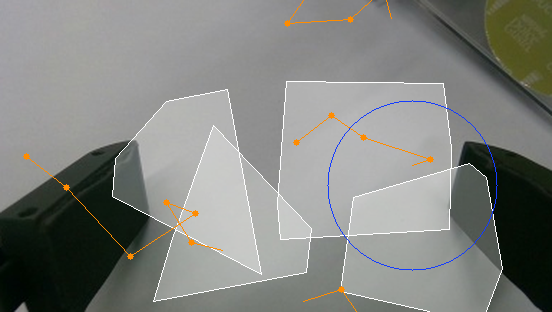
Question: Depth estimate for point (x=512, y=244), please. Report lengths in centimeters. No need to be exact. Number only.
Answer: 6

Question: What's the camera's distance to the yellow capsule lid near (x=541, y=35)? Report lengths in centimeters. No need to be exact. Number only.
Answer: 9

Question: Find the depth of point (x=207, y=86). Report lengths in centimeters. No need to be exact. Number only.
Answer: 11

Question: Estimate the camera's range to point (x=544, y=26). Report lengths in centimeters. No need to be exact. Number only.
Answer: 9

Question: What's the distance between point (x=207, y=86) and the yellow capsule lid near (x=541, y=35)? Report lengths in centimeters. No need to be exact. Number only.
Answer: 11

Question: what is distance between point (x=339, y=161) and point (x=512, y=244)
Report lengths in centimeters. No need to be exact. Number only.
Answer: 5

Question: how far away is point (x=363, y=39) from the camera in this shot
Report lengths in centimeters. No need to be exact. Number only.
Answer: 12

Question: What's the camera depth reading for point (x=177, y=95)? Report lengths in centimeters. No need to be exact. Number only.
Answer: 11

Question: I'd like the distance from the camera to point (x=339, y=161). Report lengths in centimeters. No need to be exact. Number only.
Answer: 10

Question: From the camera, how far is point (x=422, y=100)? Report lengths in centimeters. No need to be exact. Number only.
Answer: 11

